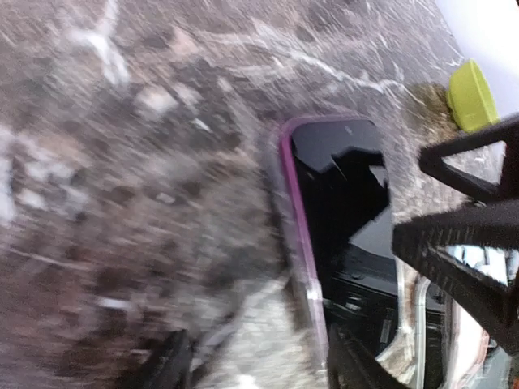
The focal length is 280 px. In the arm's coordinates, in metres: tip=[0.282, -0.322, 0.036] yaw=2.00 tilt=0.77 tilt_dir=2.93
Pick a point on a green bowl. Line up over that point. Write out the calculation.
Green bowl: at (471, 103)
Going straight down, the gripper lands at: (234, 328)
Offset right in the image ≈ 0.276 m
Offset up in the image ≈ 0.177 m
Image right, in the arm's axes = (cos(yaw), sin(yaw)) = (cos(2.00), sin(2.00)) = (-0.416, 0.909)
Image up, in the arm's axes = (-sin(yaw), cos(yaw)) = (-0.909, -0.416)
Move = offset right · image right + offset up · image up = 0.276 · (-0.416, 0.909) + 0.177 · (-0.909, -0.416) = (-0.276, 0.177) m
New position = tip + move = (0.282, -0.322) + (-0.276, 0.177) = (0.006, -0.145) m
Length of the move = √((-0.276)² + 0.177²) = 0.328 m
Lined up to begin with (within 0.02 m)? 0.328 ≥ 0.02, so no
